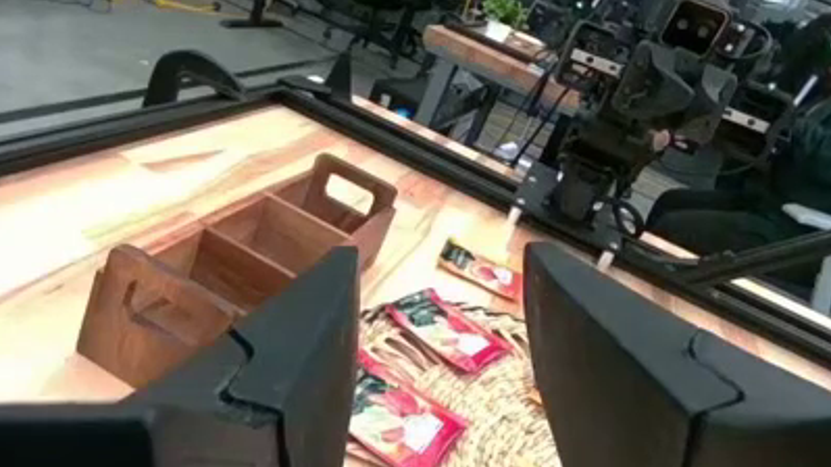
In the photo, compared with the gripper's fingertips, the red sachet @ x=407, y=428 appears lower.
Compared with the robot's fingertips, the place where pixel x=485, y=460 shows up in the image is lower.
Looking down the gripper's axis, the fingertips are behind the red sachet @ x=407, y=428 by 7.7 inches.
